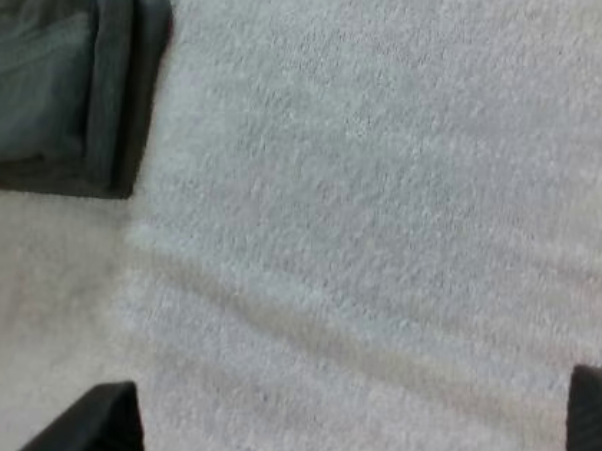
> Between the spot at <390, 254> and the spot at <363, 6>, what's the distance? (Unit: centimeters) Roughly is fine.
16
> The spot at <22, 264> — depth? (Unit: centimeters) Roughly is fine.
60
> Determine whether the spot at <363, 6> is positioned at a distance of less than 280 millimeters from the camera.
no
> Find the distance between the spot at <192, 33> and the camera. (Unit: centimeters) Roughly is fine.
58
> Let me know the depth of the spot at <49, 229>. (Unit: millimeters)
597
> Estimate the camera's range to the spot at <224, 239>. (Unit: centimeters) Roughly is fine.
52
